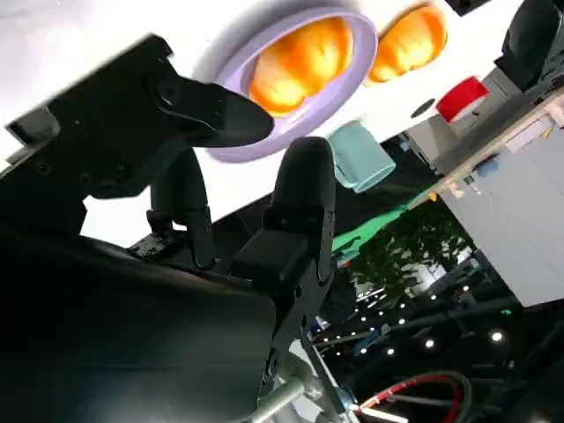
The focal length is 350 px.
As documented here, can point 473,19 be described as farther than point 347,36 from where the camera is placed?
Yes

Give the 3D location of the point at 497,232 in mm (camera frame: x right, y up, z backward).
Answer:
(1483, -118, -2362)

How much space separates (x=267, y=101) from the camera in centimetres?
30.9

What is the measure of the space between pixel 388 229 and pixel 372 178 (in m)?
3.830

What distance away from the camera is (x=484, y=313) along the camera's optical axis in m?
4.093

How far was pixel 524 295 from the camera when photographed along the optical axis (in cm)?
239.2

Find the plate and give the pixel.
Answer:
(265,144)

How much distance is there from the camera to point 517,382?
3134mm

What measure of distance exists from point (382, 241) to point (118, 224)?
405.9 cm

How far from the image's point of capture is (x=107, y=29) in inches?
7.59

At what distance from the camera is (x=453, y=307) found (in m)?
4.255

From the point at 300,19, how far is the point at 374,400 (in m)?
5.108

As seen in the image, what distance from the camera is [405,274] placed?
4.211 m

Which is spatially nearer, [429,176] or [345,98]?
[345,98]

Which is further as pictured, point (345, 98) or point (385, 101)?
point (385, 101)

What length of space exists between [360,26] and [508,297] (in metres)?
4.610

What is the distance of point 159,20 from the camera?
0.673ft

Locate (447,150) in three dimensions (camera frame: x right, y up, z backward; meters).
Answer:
(1.022, 0.403, -2.131)
